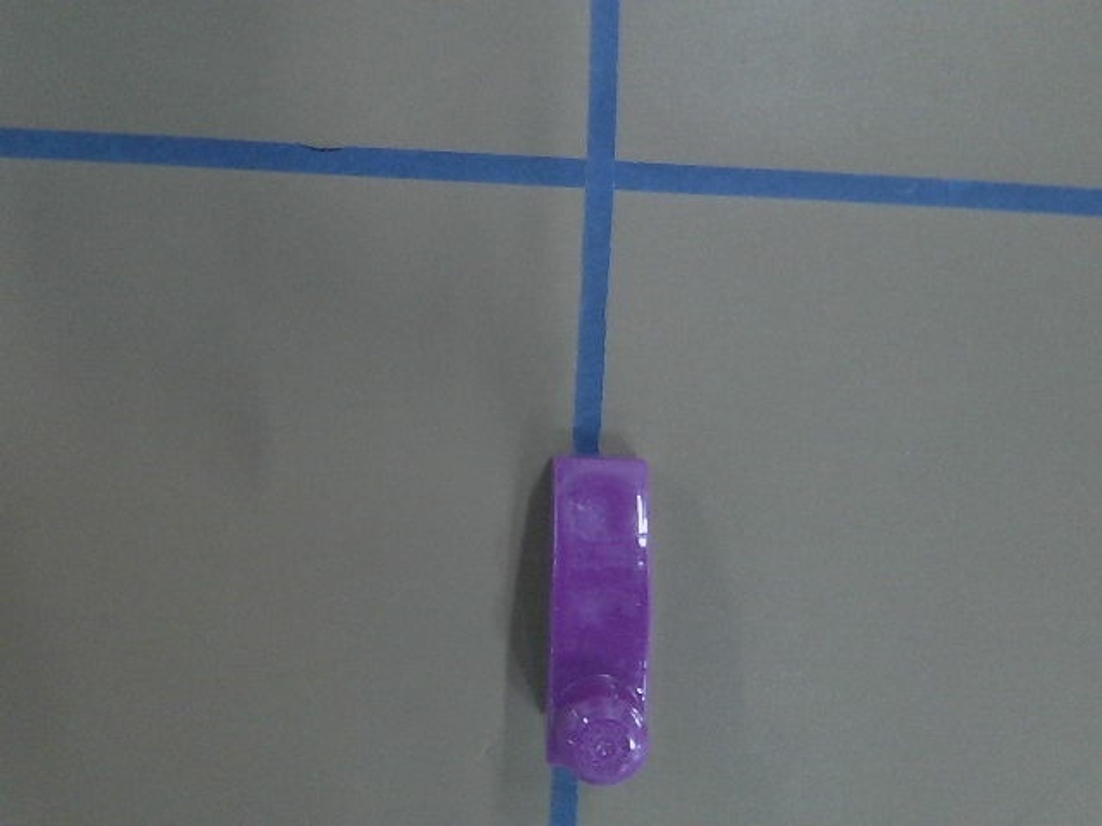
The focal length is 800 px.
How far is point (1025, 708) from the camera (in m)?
0.292
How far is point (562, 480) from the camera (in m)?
0.260
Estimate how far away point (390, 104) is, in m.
0.277
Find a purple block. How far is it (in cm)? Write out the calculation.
Location: (603, 494)
Edge pixels: (596, 782), (601, 458)
Apparent size = √((601 − 596)² + (782 − 458)²) = 324 px
True size ≈ 9.7 cm
Distance from the camera = focal length × true size / apparent size = 800 × 9.7 / 324 = 24.0 cm
